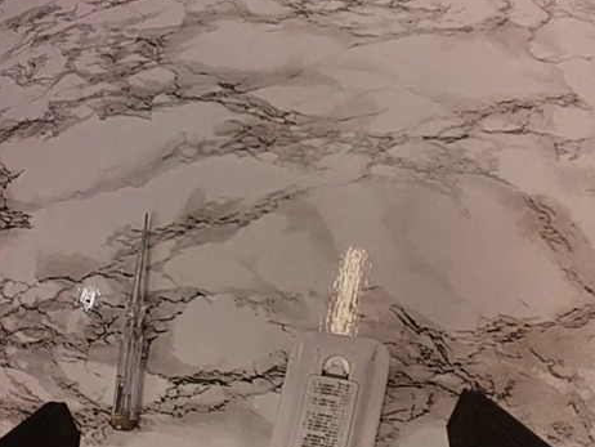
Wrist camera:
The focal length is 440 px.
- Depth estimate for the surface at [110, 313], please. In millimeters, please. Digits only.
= 248
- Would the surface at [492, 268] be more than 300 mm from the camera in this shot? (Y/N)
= N
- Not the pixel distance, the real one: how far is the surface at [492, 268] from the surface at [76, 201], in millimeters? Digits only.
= 272
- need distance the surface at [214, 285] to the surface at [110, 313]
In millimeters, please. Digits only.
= 69
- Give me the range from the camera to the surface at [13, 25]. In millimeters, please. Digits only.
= 414
